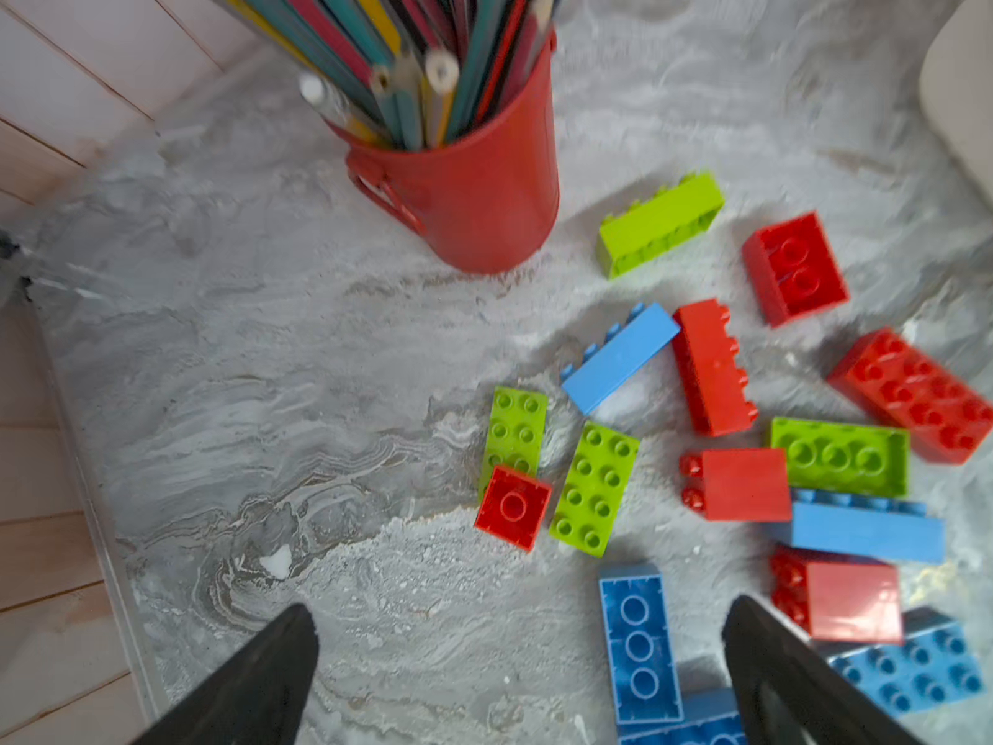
When a scanner sweeps this picture from top to bottom, does it reach the blue brick at (637, 343) later than the lime green lego at (603, 461)? Answer: no
If the arm was aimed at the red cup but stopped at the lime brick at (661, 223), on which side of its target did it miss, right or left? Answer: right
If I'm looking into the lens and want the red cup moved next to the lime brick at (661, 223), do I move it to my left or right? Answer: left
